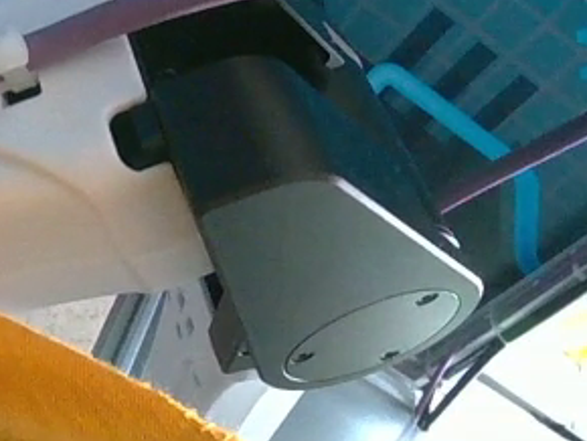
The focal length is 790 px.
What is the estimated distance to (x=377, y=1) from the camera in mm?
591

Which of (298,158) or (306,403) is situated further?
(306,403)

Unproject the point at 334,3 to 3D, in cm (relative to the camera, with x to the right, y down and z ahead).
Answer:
(3.1, -16.4, 59.7)

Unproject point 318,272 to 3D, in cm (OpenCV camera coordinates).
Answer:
(0.5, 1.0, 15.5)

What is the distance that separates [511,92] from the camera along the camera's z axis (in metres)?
0.622

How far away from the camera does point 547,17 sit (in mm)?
582

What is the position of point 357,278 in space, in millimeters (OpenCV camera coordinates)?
(13, 12, 163)

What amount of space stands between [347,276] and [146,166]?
0.047 metres

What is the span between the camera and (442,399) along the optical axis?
0.776 m

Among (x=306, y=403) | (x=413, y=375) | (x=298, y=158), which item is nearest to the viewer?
(x=298, y=158)

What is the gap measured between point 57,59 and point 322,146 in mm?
53

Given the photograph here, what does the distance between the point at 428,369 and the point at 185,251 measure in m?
0.668

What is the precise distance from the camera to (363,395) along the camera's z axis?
29.57 inches

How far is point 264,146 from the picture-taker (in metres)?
0.132

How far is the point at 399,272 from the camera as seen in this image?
0.167m

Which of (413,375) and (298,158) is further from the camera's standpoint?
(413,375)

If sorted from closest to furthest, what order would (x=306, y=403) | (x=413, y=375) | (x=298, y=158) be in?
(x=298, y=158)
(x=306, y=403)
(x=413, y=375)

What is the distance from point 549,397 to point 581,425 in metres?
0.052

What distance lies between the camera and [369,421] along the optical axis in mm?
734

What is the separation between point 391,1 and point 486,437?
1.536ft

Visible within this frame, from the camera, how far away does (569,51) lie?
596 mm

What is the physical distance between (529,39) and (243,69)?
50.3 cm
